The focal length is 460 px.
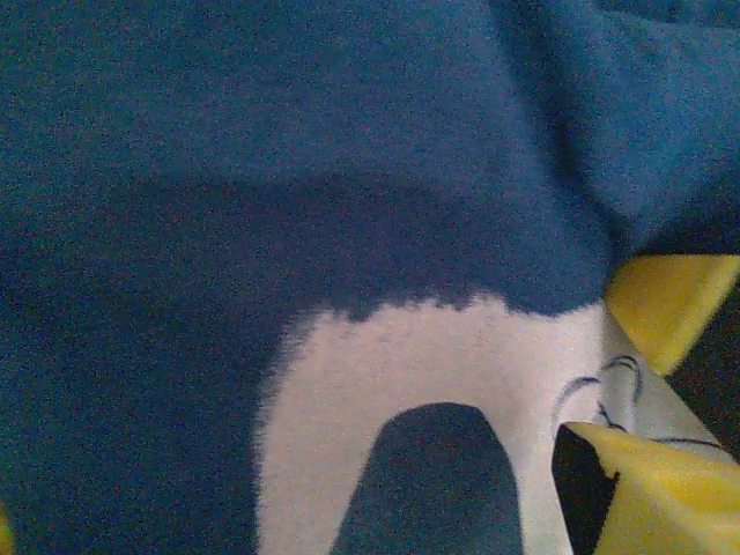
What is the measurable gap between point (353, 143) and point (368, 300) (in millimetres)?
27

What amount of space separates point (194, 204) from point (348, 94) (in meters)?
0.032

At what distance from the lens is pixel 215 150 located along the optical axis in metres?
0.068

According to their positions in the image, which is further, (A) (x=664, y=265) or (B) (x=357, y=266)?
(A) (x=664, y=265)

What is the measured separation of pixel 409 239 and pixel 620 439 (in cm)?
5.2

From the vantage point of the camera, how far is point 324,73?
7.5 centimetres

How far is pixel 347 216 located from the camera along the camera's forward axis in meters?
0.079

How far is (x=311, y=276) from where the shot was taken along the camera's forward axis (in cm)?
7.7

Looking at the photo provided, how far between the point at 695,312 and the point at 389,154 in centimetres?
9.4

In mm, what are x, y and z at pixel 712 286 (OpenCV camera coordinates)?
(88, 2, 114)

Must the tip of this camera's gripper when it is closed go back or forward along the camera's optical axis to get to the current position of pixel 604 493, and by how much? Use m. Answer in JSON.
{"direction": "back", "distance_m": 0.019}

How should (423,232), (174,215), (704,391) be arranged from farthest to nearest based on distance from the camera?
1. (704,391)
2. (423,232)
3. (174,215)

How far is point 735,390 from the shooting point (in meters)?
0.110

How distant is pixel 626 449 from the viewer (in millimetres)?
77

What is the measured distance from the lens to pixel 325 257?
7.8 centimetres

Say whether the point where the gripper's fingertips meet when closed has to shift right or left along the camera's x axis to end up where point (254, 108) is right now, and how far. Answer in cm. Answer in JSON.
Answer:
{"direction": "left", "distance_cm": 1.8}

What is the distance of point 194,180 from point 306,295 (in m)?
0.025

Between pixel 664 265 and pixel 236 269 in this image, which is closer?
pixel 236 269

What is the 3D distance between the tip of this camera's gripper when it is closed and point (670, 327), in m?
0.087

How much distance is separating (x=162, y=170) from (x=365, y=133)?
3.4 centimetres

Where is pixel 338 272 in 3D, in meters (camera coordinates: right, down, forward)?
(-0.005, -0.001, 0.079)

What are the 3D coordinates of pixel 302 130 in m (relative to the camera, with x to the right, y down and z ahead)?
(-0.010, -0.024, 0.074)

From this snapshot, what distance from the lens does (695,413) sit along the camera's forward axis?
116mm

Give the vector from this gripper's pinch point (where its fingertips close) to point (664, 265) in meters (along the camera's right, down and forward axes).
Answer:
(0.081, -0.038, 0.030)

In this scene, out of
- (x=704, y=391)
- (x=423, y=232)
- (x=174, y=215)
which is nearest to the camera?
(x=174, y=215)

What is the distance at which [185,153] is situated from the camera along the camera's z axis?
67 mm
